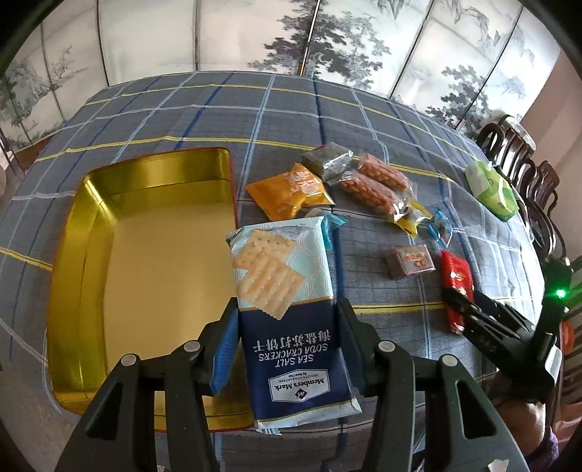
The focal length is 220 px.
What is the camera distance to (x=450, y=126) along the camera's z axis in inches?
37.60

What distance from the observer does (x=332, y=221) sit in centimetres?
21.9

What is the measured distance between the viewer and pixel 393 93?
879mm

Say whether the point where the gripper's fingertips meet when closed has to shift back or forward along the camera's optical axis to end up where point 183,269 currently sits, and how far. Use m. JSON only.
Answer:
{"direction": "forward", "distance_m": 0.056}

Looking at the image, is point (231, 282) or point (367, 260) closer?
point (231, 282)

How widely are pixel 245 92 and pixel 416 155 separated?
0.357 m

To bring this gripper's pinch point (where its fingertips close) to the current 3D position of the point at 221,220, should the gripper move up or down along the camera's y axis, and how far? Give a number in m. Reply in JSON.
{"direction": "up", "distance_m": 0.062}

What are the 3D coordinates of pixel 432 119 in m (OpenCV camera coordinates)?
(0.446, -0.400, 0.514)

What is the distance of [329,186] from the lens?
263 mm

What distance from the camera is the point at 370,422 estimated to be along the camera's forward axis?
0.467 feet

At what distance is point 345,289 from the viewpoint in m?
0.203

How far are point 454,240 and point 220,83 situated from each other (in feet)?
1.775

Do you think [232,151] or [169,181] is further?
[232,151]

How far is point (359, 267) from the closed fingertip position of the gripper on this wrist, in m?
0.112

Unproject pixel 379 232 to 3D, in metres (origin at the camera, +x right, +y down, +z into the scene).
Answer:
(0.102, -0.016, 0.243)

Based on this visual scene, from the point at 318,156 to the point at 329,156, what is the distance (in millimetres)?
14

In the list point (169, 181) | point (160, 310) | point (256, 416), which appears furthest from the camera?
point (169, 181)

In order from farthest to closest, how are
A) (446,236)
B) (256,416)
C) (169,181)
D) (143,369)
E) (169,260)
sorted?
(446,236)
(169,181)
(169,260)
(256,416)
(143,369)

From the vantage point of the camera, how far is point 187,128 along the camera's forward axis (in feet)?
0.938

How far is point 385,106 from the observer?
0.456 meters

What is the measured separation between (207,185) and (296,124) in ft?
0.621

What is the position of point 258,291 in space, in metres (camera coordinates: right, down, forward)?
(-0.016, 0.023, 0.112)

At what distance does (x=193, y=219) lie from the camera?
8.34 inches

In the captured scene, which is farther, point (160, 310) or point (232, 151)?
point (232, 151)

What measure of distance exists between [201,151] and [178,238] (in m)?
0.090

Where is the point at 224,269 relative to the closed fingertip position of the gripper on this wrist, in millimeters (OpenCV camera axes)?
(-59, -14, 63)

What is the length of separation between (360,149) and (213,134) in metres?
0.224
